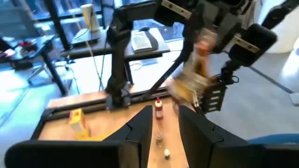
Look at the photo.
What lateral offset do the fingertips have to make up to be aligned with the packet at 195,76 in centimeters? 4.8 cm right
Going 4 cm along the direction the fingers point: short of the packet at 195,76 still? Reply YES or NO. YES
